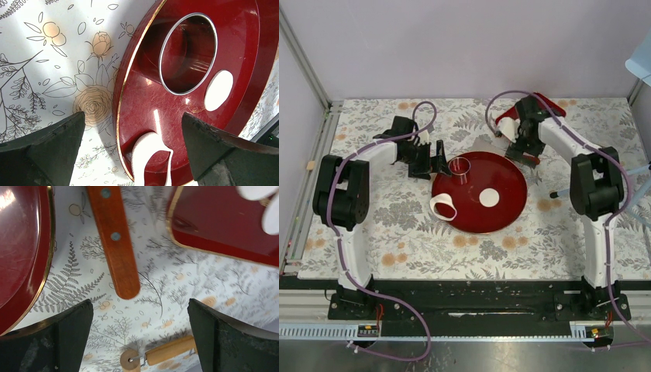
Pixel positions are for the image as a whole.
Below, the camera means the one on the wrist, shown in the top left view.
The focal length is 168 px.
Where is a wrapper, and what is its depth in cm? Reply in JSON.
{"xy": [218, 90], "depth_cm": 25.1}
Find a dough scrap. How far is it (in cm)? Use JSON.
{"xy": [150, 155], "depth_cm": 20.8}
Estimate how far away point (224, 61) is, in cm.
23.8
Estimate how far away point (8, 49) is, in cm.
10.6
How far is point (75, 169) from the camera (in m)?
0.171
